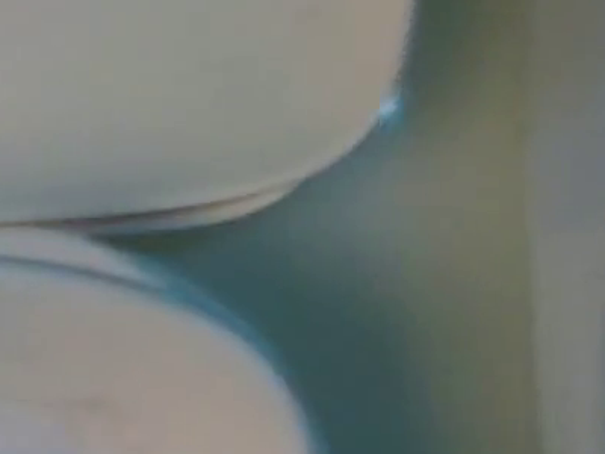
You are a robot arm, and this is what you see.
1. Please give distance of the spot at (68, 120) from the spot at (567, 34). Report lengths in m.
0.118 m
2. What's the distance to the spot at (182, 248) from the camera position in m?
0.298 m
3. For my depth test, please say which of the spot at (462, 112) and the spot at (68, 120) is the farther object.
the spot at (462, 112)
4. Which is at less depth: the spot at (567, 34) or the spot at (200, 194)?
the spot at (200, 194)
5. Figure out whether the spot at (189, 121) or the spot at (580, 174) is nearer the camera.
the spot at (189, 121)
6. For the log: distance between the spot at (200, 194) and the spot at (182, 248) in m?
0.032 m
